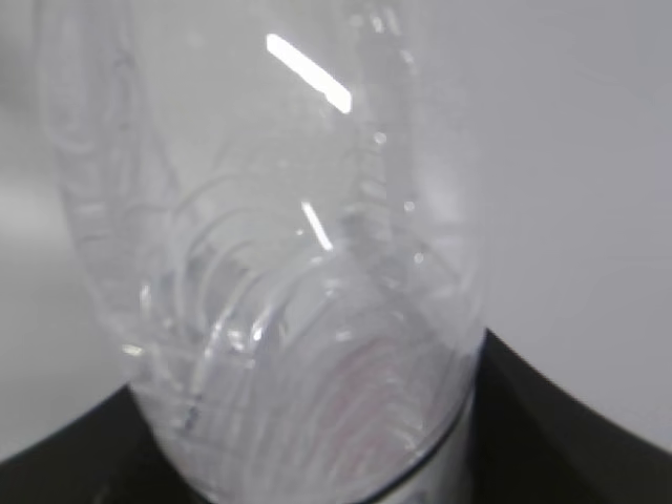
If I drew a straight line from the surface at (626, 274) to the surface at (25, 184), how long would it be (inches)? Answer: 11.5
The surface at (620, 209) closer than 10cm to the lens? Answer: no
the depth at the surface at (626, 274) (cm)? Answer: 27.2
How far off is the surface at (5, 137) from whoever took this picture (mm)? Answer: 215
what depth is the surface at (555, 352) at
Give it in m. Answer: 0.282
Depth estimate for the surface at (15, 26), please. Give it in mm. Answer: 215
